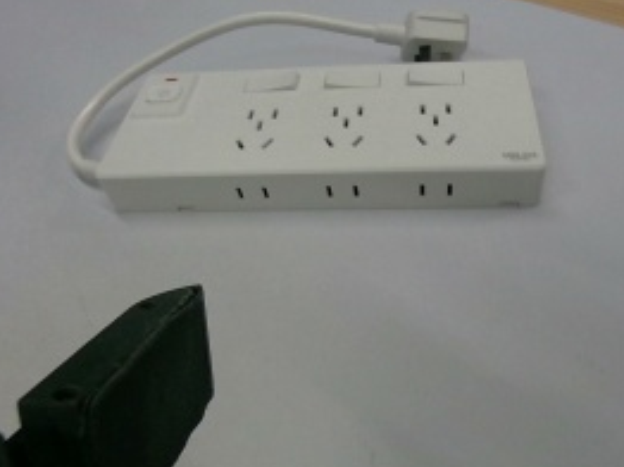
### The strip at (332, 137) is how far from the camera? (Unit: mm)
250 mm

### Work out how long the strip at (332, 137) is. (Unit: mm)
211 mm

